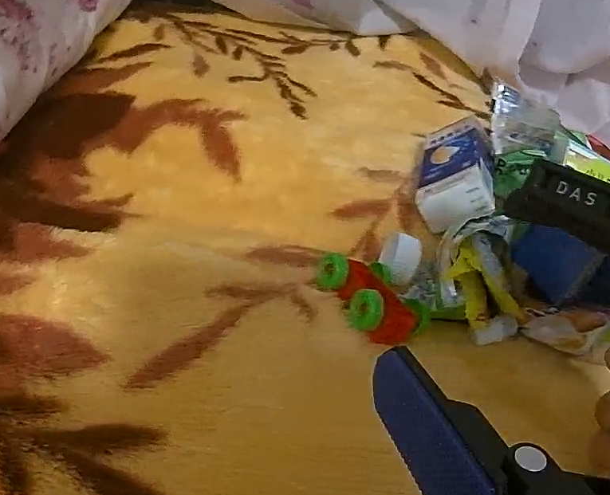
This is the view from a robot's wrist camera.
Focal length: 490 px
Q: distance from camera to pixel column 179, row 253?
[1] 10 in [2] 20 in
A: 1
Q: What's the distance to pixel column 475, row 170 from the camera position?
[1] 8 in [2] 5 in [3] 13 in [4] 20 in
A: 3
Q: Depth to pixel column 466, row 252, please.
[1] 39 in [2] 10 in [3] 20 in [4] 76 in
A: 2
